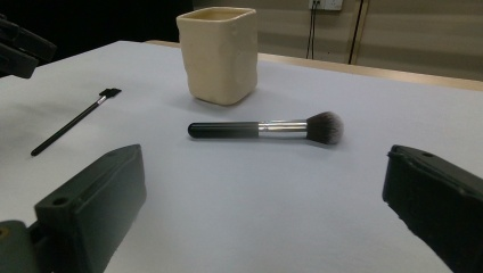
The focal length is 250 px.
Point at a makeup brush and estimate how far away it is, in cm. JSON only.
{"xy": [320, 127], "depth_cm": 24.9}
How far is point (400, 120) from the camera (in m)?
0.284
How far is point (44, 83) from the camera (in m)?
0.435
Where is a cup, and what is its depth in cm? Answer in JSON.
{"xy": [219, 40], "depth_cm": 27.4}
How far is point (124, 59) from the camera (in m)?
0.524
